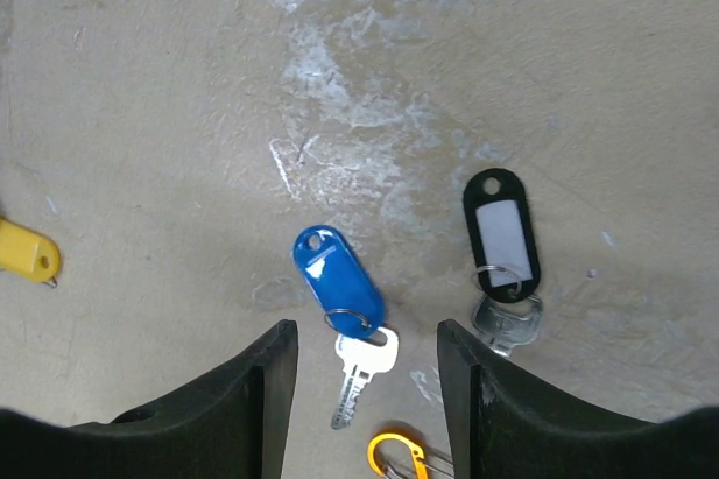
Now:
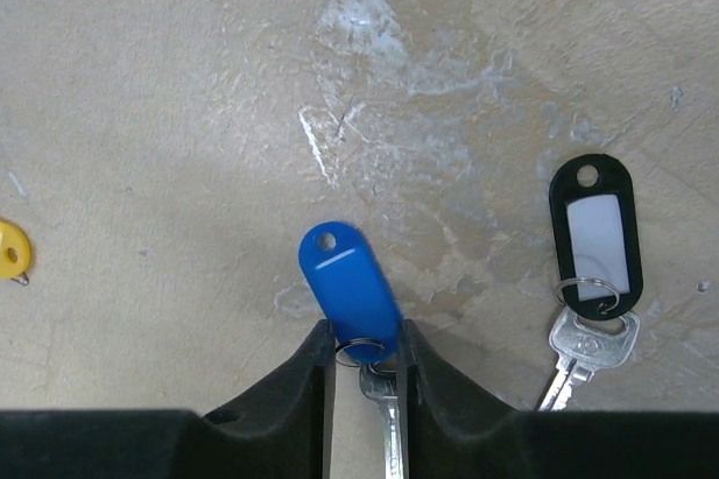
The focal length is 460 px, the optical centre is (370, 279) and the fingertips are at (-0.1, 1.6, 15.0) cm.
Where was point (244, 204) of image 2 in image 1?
[227, 216]
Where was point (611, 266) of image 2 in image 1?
[515, 258]
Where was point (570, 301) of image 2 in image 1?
[485, 287]
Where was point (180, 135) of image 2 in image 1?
[178, 163]
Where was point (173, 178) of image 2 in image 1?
[172, 197]
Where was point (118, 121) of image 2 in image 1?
[131, 153]
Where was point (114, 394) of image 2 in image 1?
[122, 380]
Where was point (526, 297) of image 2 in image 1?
[451, 286]
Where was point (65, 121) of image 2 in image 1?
[91, 154]
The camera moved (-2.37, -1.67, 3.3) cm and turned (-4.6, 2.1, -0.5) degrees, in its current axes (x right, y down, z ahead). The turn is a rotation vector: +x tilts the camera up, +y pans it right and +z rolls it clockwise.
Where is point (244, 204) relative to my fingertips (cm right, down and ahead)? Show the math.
Match in image 1: (227, 216)
Lens distortion: small
With the camera's turn undone = (227, 216) rotated by (4.6, -2.1, 0.5) degrees = (207, 175)
Disparity in x = 207 - 244 = -37 px
Pixels from centre = 207 - 370 = -163 px
Depth = (focal length * move right - pixels from centre * move ahead) / disparity = (460 * (-2.37) - (-163) * 3.3) / (-37) = (-1090.2 - (-537.9)) / (-37) = -552.3 / (-37) = 14.9 cm
Right of the camera = (x - centre x) * depth / focal length = (244 - 370) * 14.9 / 460 = -4.1 cm
Down from the camera = (y - centre y) * depth / focal length = (204 - 279) * 14.9 / 460 = -2.4 cm
From the fingertips = (right, down, depth) - fingertips = (-4.1, -2.4, 14.9) - (-0.1, 1.6, 15.0) = (-4.0, -4.0, -0.1) cm
Between the fingers? no
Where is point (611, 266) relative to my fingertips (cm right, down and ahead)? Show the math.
Match in image 1: (515, 258)
Lens distortion: small
With the camera's turn undone = (515, 258) rotated by (4.6, -2.1, 0.5) degrees = (498, 222)
Disparity in x = 498 - 611 = -113 px
Pixels from centre = 498 - 370 = 128 px
Depth = (focal length * move right - pixels from centre * move ahead) / disparity = (460 * (-2.37) - 128 * 3.3) / (-113) = (-1090.2 - 422.4) / (-113) = -1512.6 / (-113) = 13.4 cm
Right of the camera = (x - centre x) * depth / focal length = (611 - 370) * 13.4 / 460 = 7.0 cm
Down from the camera = (y - centre y) * depth / focal length = (266 - 279) * 13.4 / 460 = -0.4 cm
From the fingertips = (right, down, depth) - fingertips = (7.0, -0.4, 13.4) - (-0.1, 1.6, 15.0) = (7.1, -2.0, -1.6) cm
Between the fingers? no
